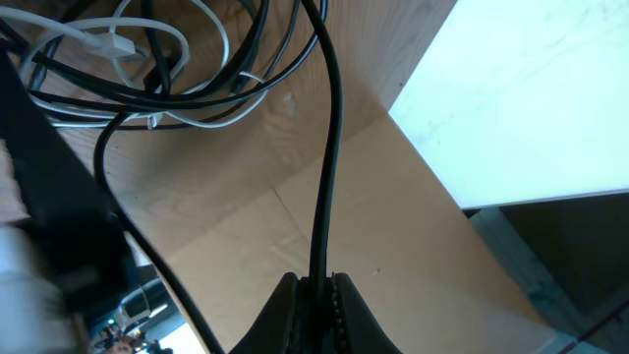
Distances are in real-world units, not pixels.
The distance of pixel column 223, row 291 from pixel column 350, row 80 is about 0.697 metres.
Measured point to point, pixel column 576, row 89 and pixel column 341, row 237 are 0.637 metres apart.
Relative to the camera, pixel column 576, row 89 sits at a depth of 0.409 metres.
